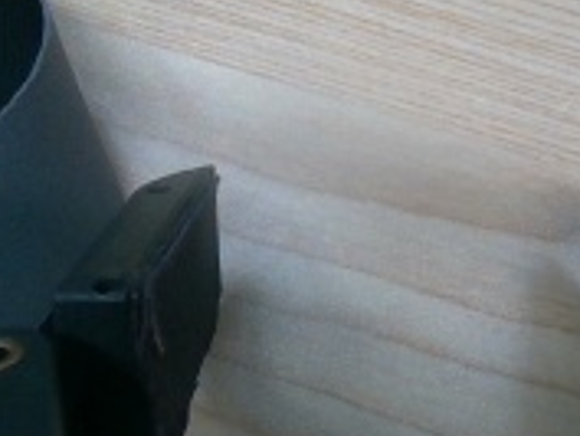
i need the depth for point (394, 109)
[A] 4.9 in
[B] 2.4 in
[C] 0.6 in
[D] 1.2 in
[A]
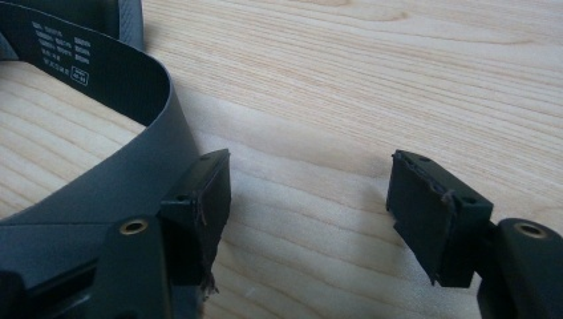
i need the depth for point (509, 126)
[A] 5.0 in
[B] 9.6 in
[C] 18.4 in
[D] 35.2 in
[A]
